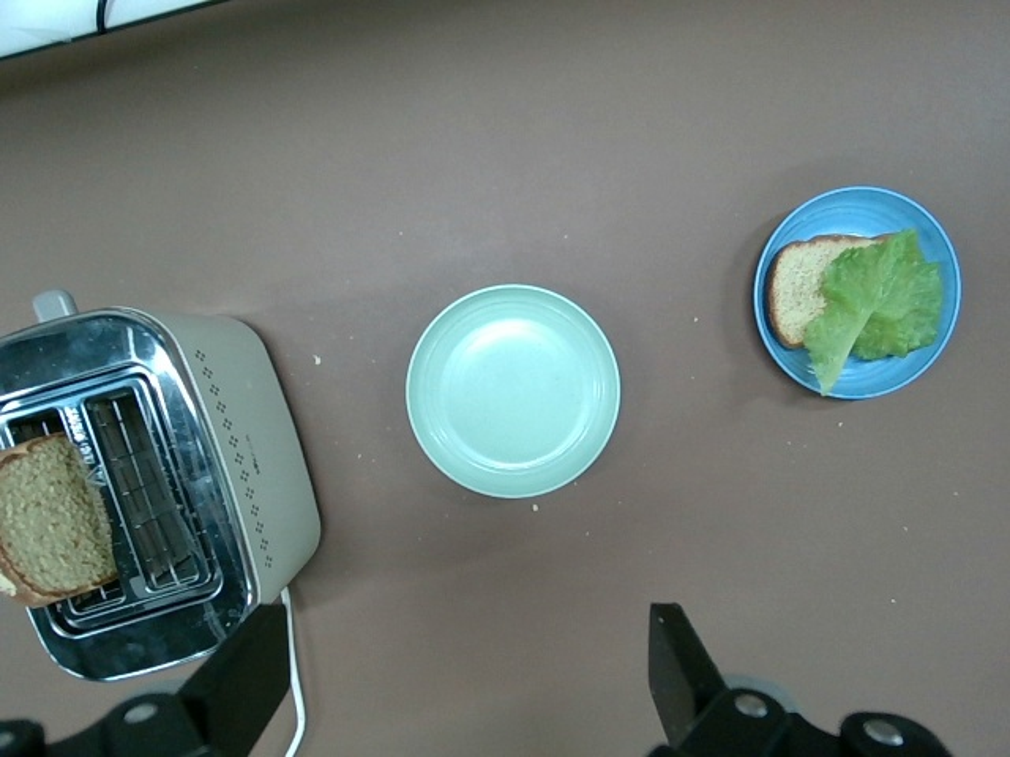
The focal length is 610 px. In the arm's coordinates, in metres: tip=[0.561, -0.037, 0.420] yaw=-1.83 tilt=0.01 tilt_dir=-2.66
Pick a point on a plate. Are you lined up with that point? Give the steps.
Plate: pixel (513, 379)
Going straight down, the gripper lands at: (496, 407)
Gap right in the image ≈ 0.017 m
Gap up in the image ≈ 0.027 m
Image right, in the arm's axes = (cos(yaw), sin(yaw)) = (cos(-1.83), sin(-1.83)) = (-0.256, -0.967)
Image up, in the arm's axes = (-sin(yaw), cos(yaw)) = (0.967, -0.256)
Move = gap right × image right + gap up × image up = 0.017 × (-0.256, -0.967) + 0.027 × (0.967, -0.256) = (0.022, -0.023) m
Target = tip + move = (0.561, -0.037) + (0.022, -0.023) = (0.583, -0.060) m
Distance to move = √(0.022² + (-0.023)²) = 0.032 m
Lined up (within 0.02 m)? 0.032 ≥ 0.02, so no
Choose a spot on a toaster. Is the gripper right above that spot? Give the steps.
Toaster: pixel (169, 402)
Going straight down, the gripper lands at: (496, 407)
Gap right in the image ≈ -0.215 m
Gap up in the image ≈ 0.031 m
Image right, in the arm's axes = (cos(yaw), sin(yaw)) = (cos(-1.83), sin(-1.83)) = (-0.256, -0.967)
Image up, in the arm's axes = (-sin(yaw), cos(yaw)) = (0.967, -0.256)
Move = gap right × image right + gap up × image up = -0.215 × (-0.256, -0.967) + 0.031 × (0.967, -0.256) = (0.085, 0.200) m
Target = tip + move = (0.561, -0.037) + (0.085, 0.200) = (0.646, 0.163) m
Distance to move = √(0.085² + 0.200²) = 0.217 m
Lined up (within 0.02 m)? 0.217 ≥ 0.02, so no
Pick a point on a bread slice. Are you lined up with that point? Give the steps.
Bread slice: pixel (54, 519)
Going straight down, the gripper lands at: (496, 407)
Gap right in the image ≈ -0.289 m
Gap up in the image ≈ -0.043 m
Image right, in the arm's axes = (cos(yaw), sin(yaw)) = (cos(-1.83), sin(-1.83)) = (-0.256, -0.967)
Image up, in the arm's axes = (-sin(yaw), cos(yaw)) = (0.967, -0.256)
Move = gap right × image right + gap up × image up = -0.289 × (-0.256, -0.967) + (-0.043) × (0.967, -0.256) = (0.032, 0.290) m
Target = tip + move = (0.561, -0.037) + (0.032, 0.290) = (0.593, 0.253) m
Distance to move = √(0.032² + 0.290²) = 0.292 m
Lined up (within 0.02 m)? 0.292 ≥ 0.02, so no
